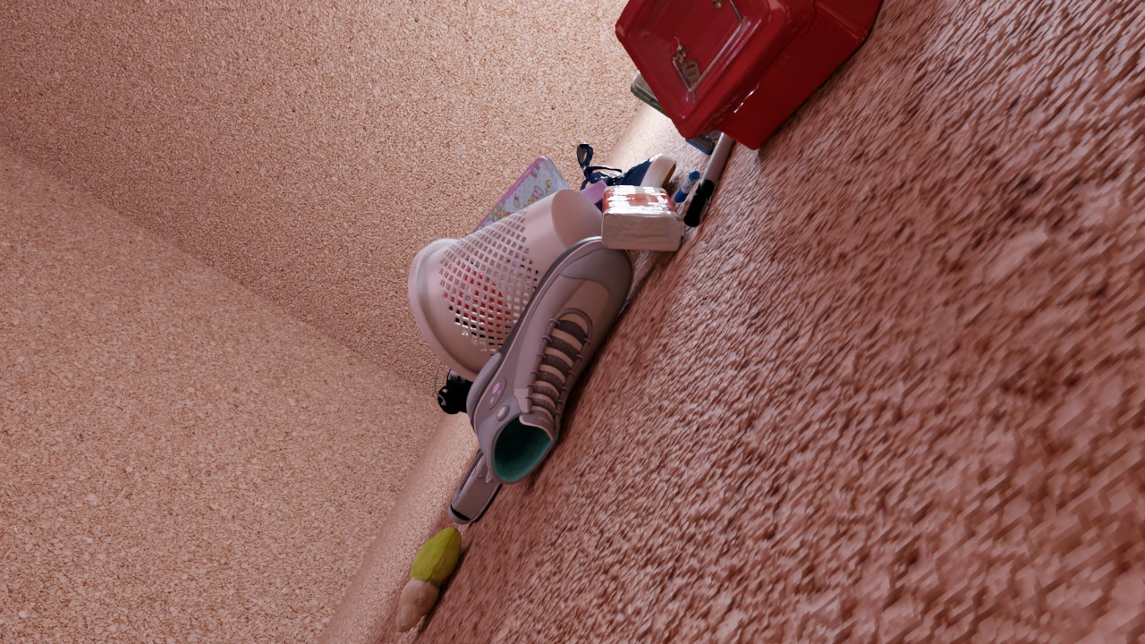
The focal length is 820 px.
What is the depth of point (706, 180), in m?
0.771
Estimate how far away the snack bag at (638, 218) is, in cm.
86.3
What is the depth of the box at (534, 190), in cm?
109.0
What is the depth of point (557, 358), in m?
0.761
